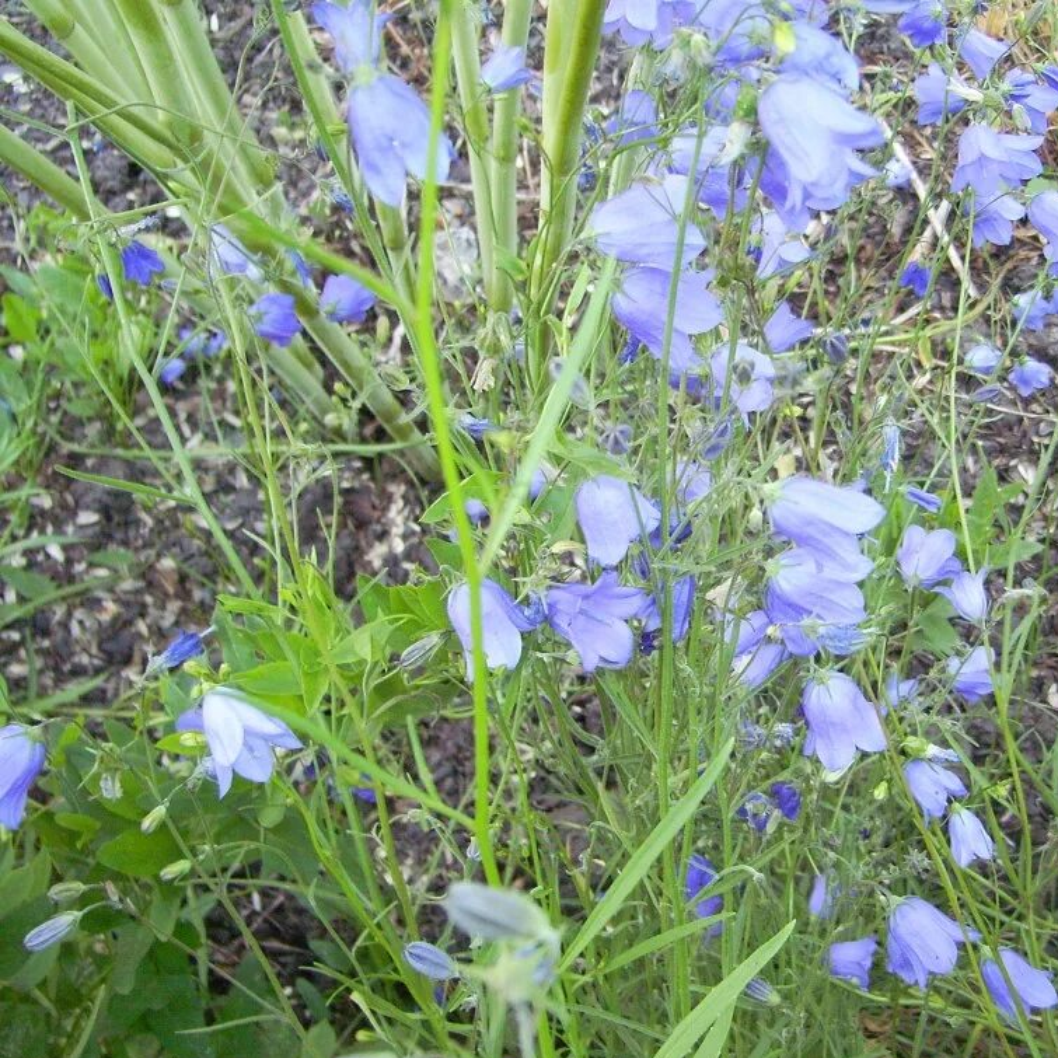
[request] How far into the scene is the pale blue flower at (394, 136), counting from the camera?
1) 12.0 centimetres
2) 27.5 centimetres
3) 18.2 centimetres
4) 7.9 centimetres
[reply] 2) 27.5 centimetres
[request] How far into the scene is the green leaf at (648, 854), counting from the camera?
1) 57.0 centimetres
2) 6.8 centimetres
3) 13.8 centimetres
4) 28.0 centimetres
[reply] 4) 28.0 centimetres
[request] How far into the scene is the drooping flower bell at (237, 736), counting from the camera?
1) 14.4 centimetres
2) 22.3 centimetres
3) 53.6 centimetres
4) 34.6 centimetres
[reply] 4) 34.6 centimetres
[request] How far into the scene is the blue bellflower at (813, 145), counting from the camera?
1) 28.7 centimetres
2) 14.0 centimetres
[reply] 1) 28.7 centimetres
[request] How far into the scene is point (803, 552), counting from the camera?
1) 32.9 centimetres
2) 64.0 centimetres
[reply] 1) 32.9 centimetres
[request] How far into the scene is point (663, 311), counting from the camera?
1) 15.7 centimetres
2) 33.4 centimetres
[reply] 2) 33.4 centimetres
